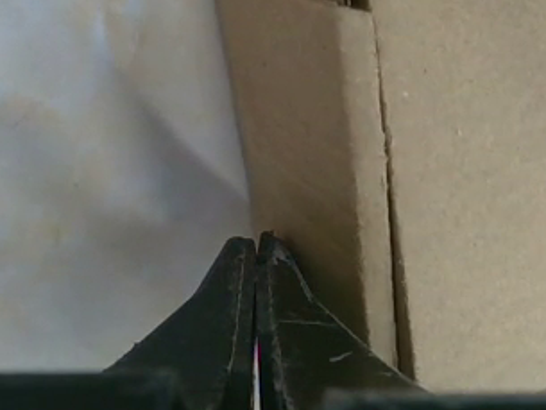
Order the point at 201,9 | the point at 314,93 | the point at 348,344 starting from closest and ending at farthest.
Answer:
the point at 348,344, the point at 314,93, the point at 201,9

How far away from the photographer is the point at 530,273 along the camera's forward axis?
12.7cm

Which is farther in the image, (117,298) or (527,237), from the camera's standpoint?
(117,298)

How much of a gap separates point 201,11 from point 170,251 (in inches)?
2.08

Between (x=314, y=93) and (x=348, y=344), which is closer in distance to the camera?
(x=348, y=344)

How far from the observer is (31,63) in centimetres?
12.8

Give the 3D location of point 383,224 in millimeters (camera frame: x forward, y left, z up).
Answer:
(113, -18, -3)

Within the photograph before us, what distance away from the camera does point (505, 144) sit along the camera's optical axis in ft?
0.383

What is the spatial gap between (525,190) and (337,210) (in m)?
0.033

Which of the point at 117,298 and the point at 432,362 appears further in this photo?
the point at 117,298

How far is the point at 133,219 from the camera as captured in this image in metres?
0.149

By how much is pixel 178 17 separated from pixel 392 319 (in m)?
0.071

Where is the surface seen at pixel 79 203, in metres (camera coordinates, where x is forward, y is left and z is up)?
(0.142, 0.040, 0.000)

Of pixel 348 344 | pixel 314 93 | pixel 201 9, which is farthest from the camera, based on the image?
pixel 201 9

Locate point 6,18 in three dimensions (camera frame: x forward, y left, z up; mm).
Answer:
(123, 48, 34)

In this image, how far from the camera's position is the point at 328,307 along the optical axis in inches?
5.19

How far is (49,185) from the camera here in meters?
0.138

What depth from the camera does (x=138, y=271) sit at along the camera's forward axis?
0.507 ft

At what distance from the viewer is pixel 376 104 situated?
10.5 cm

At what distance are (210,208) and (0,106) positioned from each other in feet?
0.165

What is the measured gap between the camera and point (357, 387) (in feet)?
0.113

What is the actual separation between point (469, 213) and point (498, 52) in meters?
0.027
